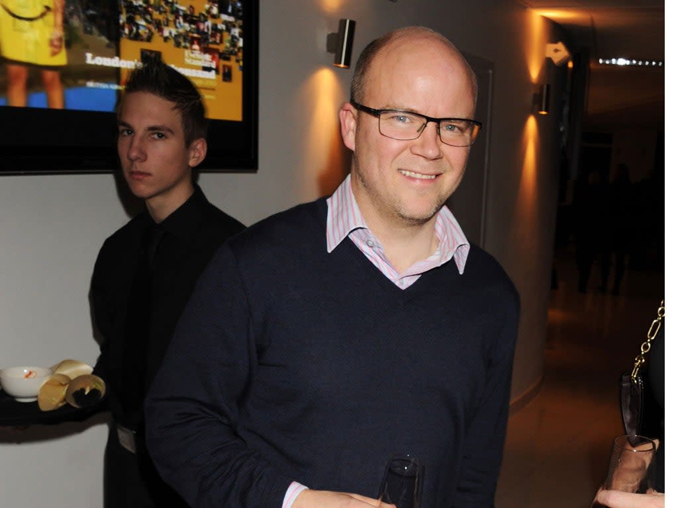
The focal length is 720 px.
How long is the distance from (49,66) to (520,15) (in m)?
4.67

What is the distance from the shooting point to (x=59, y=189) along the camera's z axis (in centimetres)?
249

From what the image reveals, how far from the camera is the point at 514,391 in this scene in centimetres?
623

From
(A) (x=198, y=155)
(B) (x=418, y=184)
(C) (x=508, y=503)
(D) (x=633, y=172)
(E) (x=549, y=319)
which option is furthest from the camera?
(D) (x=633, y=172)

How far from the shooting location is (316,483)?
4.44ft

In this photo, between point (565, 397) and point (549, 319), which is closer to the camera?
point (565, 397)

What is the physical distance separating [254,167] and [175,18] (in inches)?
29.9

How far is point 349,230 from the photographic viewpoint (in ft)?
4.77

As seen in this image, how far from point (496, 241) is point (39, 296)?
4248 mm

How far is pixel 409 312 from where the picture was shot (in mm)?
1436

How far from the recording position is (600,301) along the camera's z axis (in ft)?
37.8

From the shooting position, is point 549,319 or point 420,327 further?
point 549,319

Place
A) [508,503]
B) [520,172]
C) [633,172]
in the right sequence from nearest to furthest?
[508,503], [520,172], [633,172]

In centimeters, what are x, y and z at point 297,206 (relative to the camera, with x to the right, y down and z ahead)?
(-9, -11, 162)

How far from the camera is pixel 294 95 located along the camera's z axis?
358 cm

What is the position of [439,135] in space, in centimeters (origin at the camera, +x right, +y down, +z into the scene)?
(20, -23, 141)

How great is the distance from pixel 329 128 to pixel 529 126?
310 centimetres

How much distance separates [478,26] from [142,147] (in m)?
3.76

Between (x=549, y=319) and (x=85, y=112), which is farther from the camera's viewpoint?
(x=549, y=319)

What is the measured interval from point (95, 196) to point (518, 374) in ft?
15.0

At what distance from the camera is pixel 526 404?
632 cm

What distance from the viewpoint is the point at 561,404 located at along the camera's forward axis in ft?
20.7

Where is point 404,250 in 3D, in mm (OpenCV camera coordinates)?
(137, -8, 1508)
